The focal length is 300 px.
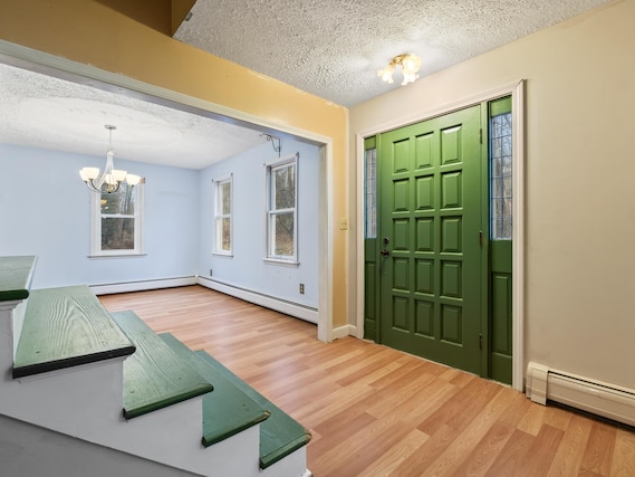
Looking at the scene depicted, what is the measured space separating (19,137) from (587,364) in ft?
21.3

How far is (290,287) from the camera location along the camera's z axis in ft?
12.9

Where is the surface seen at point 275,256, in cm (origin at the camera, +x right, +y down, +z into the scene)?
(-61, 26, 432)

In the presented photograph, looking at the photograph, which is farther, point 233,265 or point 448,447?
point 233,265

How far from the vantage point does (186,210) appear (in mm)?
6024

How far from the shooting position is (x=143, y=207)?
18.1ft

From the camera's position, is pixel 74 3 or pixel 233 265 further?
pixel 233 265

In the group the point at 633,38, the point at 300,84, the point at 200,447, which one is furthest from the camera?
the point at 300,84

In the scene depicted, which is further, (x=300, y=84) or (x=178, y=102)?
(x=300, y=84)

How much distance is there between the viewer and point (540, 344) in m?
1.91

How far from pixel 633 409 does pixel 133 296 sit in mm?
5905

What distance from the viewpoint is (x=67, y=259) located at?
4.85 m

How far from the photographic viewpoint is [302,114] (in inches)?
108

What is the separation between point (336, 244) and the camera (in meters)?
3.01

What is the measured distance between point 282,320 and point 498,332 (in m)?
2.39

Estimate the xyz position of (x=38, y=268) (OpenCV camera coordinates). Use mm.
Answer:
(-4331, 469, 4714)

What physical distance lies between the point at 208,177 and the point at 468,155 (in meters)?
4.92

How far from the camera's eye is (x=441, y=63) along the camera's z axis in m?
2.26

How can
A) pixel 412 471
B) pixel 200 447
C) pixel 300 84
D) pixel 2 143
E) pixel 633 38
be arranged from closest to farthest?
pixel 200 447, pixel 412 471, pixel 633 38, pixel 300 84, pixel 2 143

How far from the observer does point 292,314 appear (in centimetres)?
382

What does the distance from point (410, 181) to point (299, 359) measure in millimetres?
1802

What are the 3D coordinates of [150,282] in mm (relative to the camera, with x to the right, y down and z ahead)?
(-3077, 803, 5542)

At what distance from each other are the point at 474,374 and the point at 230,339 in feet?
7.32
